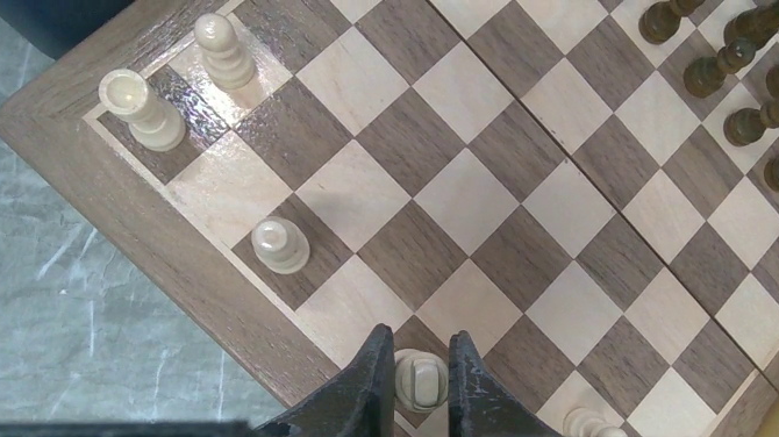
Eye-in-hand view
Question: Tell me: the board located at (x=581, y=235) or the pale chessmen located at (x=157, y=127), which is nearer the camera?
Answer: The pale chessmen sits closer.

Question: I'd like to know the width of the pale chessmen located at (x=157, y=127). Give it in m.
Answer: I'd say 0.012 metres.

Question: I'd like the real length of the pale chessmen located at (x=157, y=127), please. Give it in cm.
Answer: Somewhere around 3.0 centimetres.

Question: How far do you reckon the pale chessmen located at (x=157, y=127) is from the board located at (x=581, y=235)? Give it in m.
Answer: It comes to 0.156 metres.

